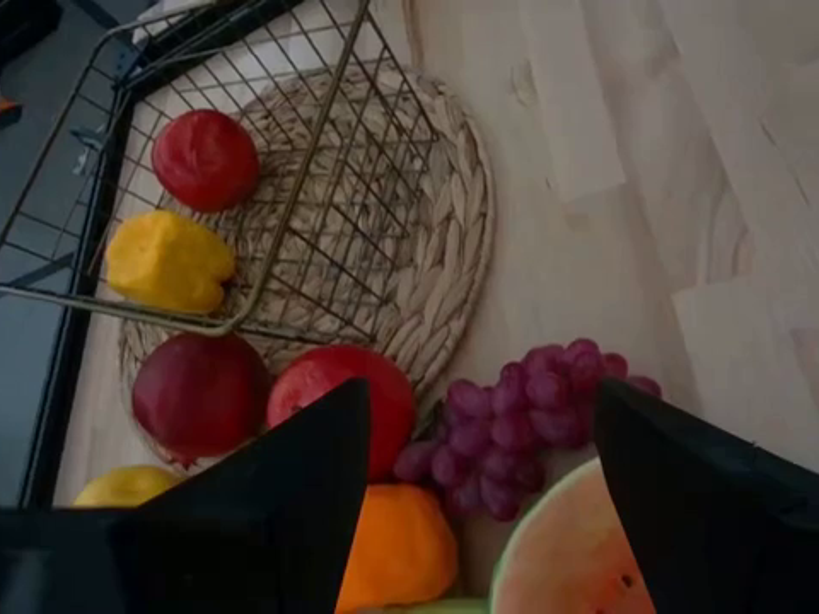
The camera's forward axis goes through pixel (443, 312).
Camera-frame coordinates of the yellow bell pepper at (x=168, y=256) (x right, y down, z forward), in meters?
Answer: [-0.199, -0.040, 0.399]
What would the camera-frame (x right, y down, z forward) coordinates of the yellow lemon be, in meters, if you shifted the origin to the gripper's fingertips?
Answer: [-0.216, 0.095, 0.250]
